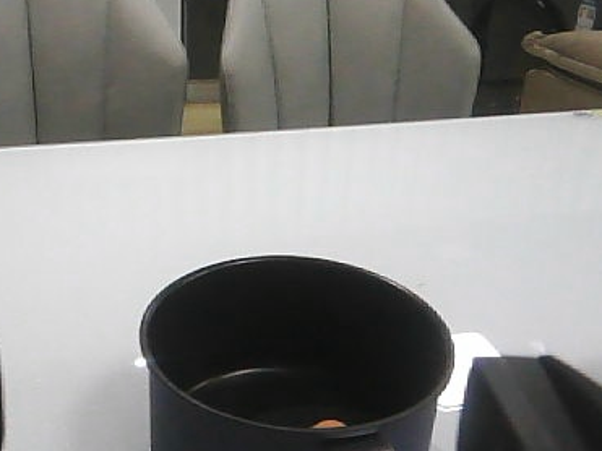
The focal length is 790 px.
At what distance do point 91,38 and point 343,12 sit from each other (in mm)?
454

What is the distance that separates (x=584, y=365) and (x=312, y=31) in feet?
3.204

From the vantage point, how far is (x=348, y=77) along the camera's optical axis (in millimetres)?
1468

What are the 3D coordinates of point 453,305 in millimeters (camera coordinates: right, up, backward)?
(120, -63, -644)

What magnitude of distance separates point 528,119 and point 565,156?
14.1cm

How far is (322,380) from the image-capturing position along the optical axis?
1.713ft

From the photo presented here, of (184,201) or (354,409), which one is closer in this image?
(354,409)

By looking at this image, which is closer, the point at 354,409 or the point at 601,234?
the point at 354,409

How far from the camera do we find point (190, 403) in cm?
37.7

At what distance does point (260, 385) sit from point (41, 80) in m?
0.970

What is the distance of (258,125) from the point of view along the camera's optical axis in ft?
4.473

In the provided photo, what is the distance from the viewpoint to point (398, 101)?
1474mm

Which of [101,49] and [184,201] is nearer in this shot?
[184,201]

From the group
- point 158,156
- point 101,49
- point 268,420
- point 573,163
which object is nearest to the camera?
point 268,420

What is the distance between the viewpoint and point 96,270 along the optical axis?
0.652 m

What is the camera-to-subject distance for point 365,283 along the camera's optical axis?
488 millimetres

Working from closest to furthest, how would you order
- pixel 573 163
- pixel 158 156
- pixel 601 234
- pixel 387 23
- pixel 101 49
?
pixel 601 234 → pixel 158 156 → pixel 573 163 → pixel 101 49 → pixel 387 23

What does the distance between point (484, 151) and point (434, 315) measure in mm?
561

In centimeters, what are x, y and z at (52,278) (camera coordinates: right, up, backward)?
(-20.2, -4.3, -63.6)

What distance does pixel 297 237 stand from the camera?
73.5 centimetres

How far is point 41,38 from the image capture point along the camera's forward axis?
1.309m

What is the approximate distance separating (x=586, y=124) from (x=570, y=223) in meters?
0.341

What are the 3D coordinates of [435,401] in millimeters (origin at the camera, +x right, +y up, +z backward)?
(66, -87, -401)
